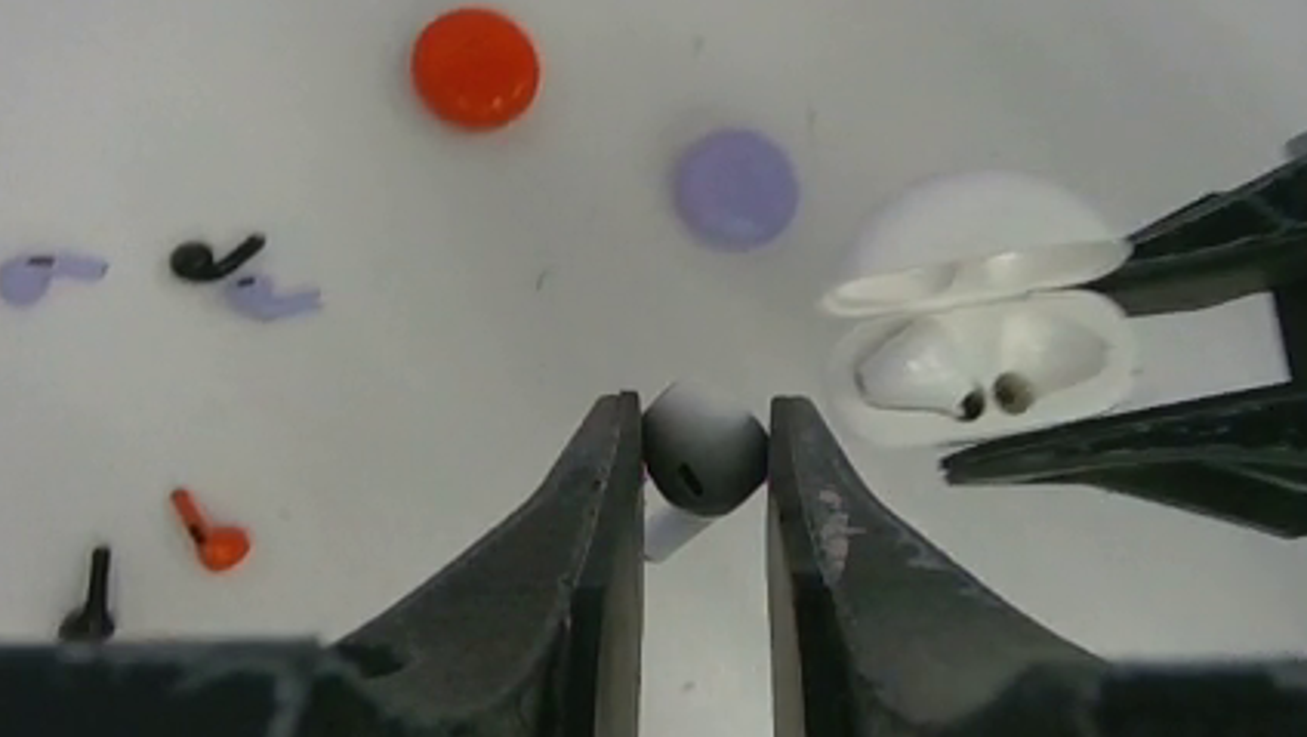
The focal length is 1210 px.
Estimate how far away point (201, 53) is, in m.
0.451
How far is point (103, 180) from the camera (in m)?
0.428
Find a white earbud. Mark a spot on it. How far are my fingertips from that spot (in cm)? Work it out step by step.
Where the fingertips would meet: at (705, 421), depth ≈ 14.9 cm
White earbud: at (913, 374), depth ≈ 18.4 cm
Ahead = object depth - fingertip depth = 18.4 - 14.9 = 3.5 cm
Right of the fingertips ≈ 3.1 cm
Down from the fingertips ≈ -0.3 cm
Straight-line distance = √(ahead² + right² + down²) = √(3.5² + 3.1² + (-0.3)²) = 4.7 cm
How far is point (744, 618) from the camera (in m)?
0.445
